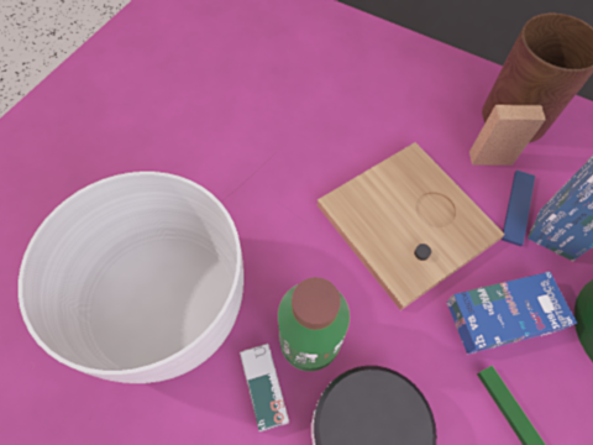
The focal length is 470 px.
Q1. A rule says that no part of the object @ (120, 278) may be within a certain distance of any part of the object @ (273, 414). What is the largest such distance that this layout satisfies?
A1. Approx. 1.5 cm

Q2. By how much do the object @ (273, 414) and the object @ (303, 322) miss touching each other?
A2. Approx. 0.9 cm

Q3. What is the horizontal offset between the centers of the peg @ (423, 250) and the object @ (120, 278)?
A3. Approx. 22.2 cm

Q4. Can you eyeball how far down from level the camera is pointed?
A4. Approx. 63 deg

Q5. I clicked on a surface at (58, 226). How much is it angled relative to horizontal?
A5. Approx. 89 deg

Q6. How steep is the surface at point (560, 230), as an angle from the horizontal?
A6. Approx. 90 deg

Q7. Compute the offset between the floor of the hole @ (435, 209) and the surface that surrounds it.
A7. Approx. 0.3 cm

